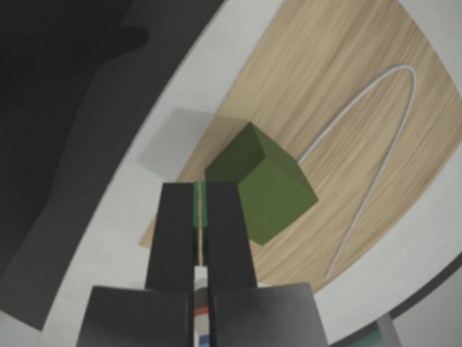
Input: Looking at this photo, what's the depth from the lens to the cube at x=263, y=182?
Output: 0.171 m.
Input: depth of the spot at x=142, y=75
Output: 0.918 m.
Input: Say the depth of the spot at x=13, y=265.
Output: 1.596 m.
